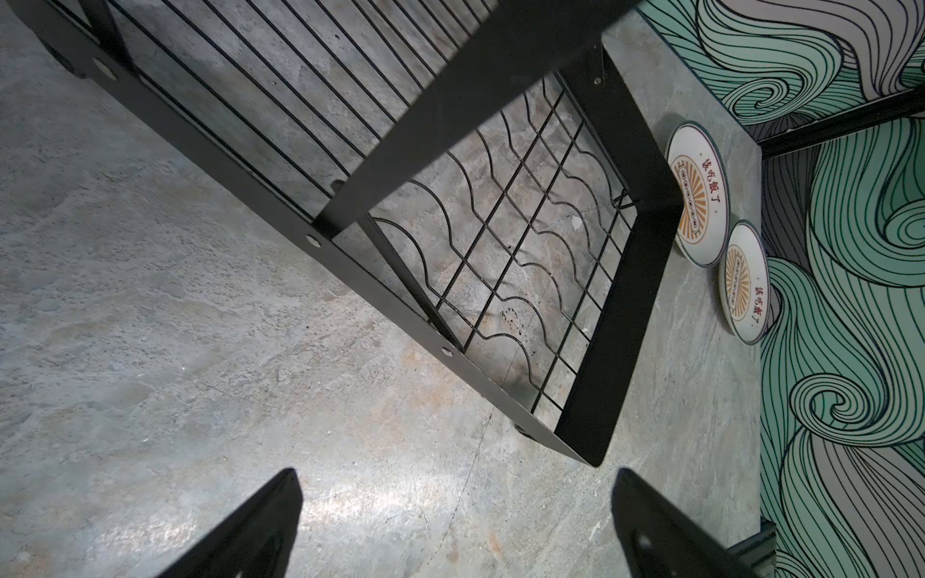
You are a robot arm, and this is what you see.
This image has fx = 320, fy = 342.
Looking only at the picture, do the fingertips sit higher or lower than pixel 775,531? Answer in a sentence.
The fingertips are higher in the picture.
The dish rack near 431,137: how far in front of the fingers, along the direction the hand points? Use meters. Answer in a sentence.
Along the tool axis, the dish rack near 431,137 sits beyond the tool tip by 0.020m.
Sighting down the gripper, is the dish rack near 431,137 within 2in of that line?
No
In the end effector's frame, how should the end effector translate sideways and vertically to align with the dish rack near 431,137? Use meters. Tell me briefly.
It's 0.004m left and 0.085m up.
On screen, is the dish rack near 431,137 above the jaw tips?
Yes.
